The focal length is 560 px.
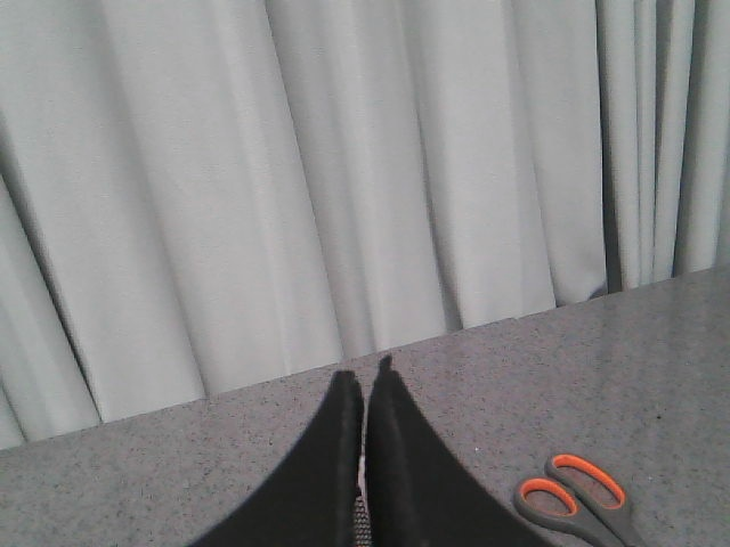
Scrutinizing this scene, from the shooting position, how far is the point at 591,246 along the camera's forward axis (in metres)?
0.76

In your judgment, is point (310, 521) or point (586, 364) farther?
point (586, 364)

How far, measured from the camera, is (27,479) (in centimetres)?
51.7

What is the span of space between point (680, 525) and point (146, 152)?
1.797ft

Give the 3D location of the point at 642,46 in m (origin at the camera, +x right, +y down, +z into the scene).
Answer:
(0.330, -0.244, 0.676)

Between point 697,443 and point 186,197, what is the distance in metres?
0.52

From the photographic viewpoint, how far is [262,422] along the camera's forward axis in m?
0.56

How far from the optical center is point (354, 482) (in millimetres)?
74

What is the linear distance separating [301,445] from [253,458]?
468 mm

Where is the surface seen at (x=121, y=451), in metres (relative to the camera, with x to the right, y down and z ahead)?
(-0.232, 0.191, 0.540)

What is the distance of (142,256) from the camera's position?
54.8cm

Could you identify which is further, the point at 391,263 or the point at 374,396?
the point at 391,263

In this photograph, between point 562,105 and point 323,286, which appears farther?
point 562,105

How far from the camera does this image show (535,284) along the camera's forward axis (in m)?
0.71

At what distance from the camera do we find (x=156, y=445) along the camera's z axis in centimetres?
54.4

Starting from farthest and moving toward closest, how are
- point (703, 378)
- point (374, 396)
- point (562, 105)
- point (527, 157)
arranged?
point (562, 105)
point (527, 157)
point (703, 378)
point (374, 396)

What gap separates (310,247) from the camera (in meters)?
0.59

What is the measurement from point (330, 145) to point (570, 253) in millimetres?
372

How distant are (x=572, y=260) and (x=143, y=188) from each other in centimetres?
54.4

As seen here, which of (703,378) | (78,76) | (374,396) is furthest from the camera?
(703,378)

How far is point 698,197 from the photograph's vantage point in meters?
0.76

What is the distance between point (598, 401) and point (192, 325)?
42.2 centimetres

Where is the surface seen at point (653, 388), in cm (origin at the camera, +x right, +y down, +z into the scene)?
(27.8, 13.3, 55.0)
